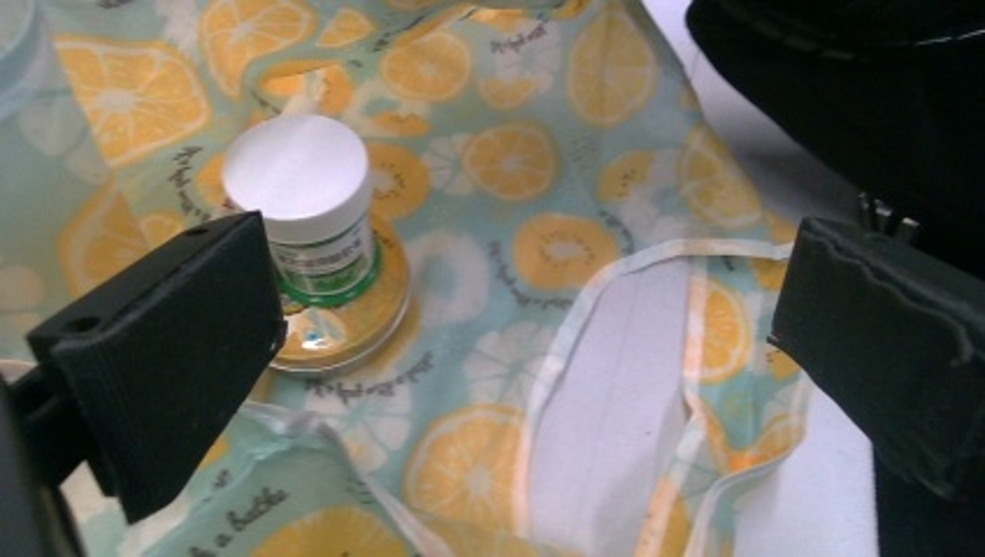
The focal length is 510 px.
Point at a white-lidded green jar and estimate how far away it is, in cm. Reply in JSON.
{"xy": [296, 168], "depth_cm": 14.7}
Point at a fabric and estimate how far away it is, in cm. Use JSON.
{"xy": [558, 179], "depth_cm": 25.3}
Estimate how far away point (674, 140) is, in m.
0.226
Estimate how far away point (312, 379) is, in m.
0.190
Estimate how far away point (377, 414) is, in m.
0.187
